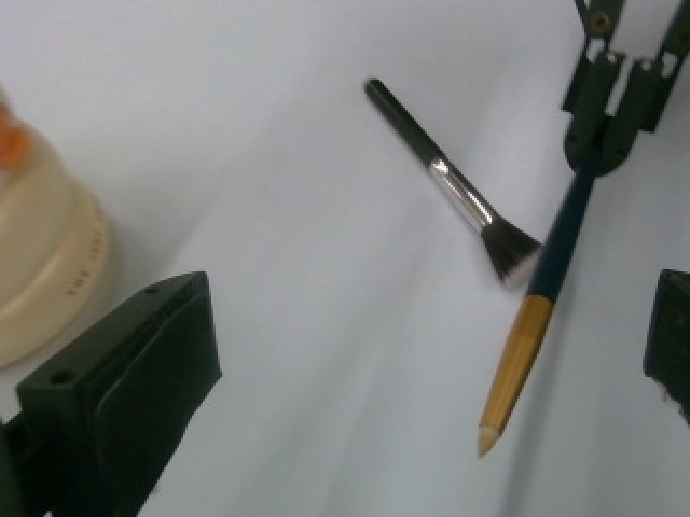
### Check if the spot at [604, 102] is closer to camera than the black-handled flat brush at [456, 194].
yes

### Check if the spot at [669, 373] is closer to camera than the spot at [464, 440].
yes

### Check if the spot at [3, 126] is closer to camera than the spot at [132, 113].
yes

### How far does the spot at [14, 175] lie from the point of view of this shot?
Approximately 6.7 inches.

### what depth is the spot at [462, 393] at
7.5 inches or so.

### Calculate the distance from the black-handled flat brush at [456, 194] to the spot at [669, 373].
approx 6.3 inches

